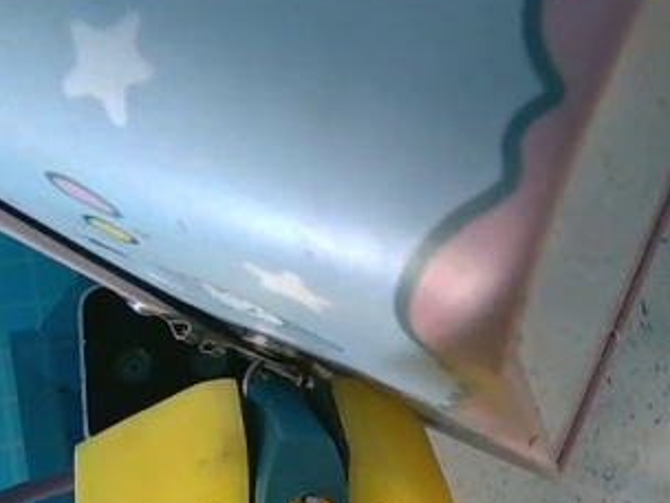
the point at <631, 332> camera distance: 11.3in
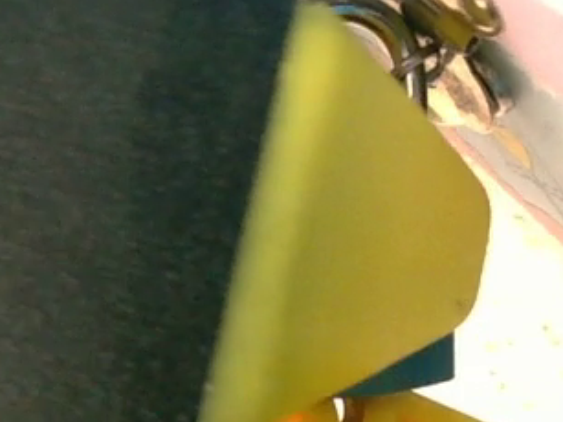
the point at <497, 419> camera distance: 6.6in
